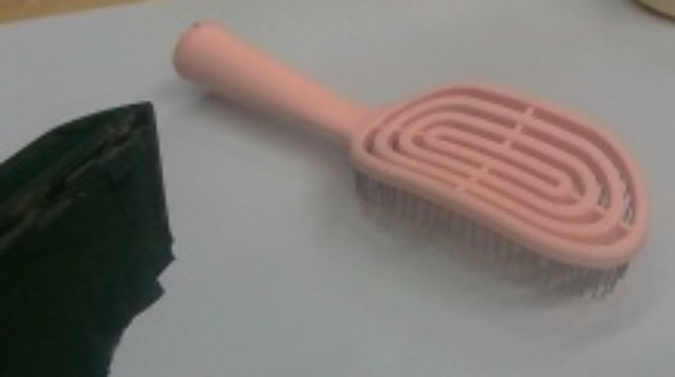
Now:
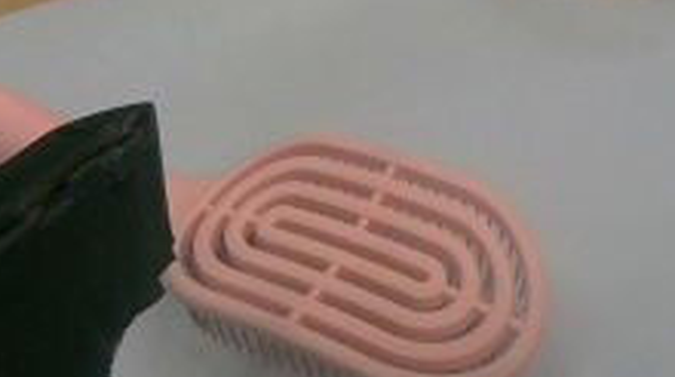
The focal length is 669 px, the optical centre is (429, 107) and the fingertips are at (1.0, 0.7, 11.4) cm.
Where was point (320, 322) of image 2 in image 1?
[480, 195]
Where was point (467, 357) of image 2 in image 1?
[590, 237]
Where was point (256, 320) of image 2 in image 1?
[433, 186]
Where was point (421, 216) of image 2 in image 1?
[553, 143]
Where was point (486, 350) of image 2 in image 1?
[604, 237]
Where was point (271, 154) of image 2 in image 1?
[434, 93]
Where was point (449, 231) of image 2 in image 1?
[574, 156]
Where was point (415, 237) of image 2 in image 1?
[548, 157]
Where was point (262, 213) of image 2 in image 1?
[426, 130]
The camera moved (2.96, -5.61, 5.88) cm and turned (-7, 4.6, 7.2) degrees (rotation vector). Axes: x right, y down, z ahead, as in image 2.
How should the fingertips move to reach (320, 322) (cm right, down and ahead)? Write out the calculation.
Match in image 1: (480, 195)
Lens distortion: small
Without the rotation = (480, 195) rotated by (7, -4.6, -7.2) degrees = (431, 109)
Disparity in y = 109 - 322 = -213 px
Pixels from centre = 109 - 107 = 2 px
Depth = (focal length * move down - pixels from centre * move ahead) / disparity = (669 * (-5.61) - 2 * 5.88) / (-213) = (-3753.09 - 11.76) / (-213) = -3764.85 / (-213) = 17.7 cm
Right of the camera = (x - centre x) * depth / focal length = (320 - 429) * 17.7 / 669 = -2.9 cm
Down from the camera = (y - centre y) * depth / focal length = (322 - 107) * 17.7 / 669 = 5.7 cm
From the fingertips = (right, down, depth) - fingertips = (-2.9, 5.7, 17.7) - (1.0, 0.7, 11.4) = (-3.9, 5.0, 6.3) cm
Between the fingers? no
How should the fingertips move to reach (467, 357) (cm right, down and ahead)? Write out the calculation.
Match in image 1: (590, 237)
Lens distortion: small
Without the rotation = (590, 237) rotated by (7, -4.6, -7.2) degrees = (542, 135)
Disparity in y = 135 - 357 = -222 px
Pixels from centre = 135 - 107 = 28 px
Depth = (focal length * move down - pixels from centre * move ahead) / disparity = (669 * (-5.61) - 28 * 5.88) / (-222) = (-3753.09 - 164.64) / (-222) = -3917.73 / (-222) = 17.6 cm
Right of the camera = (x - centre x) * depth / focal length = (467 - 429) * 17.6 / 669 = 1.0 cm
Down from the camera = (y - centre y) * depth / focal length = (357 - 107) * 17.6 / 669 = 6.6 cm
From the fingertips = (right, down, depth) - fingertips = (1.0, 6.6, 17.6) - (1.0, 0.7, 11.4) = (0.0, 5.9, 6.2) cm
Between the fingers? no
